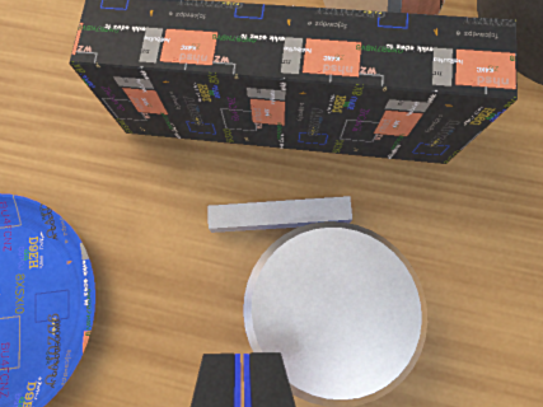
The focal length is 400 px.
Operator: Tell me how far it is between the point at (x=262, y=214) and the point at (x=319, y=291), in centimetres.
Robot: 5.7
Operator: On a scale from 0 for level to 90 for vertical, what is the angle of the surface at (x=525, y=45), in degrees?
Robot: 90
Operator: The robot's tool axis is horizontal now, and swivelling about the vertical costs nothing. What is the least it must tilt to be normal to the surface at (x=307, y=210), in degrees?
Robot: 90
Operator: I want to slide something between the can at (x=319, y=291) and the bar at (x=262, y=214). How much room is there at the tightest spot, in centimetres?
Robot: 0.5
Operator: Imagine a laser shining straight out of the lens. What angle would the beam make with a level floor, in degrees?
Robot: 74
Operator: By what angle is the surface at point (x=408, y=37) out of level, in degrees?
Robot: 0
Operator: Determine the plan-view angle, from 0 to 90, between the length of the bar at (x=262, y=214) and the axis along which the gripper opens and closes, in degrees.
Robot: 2
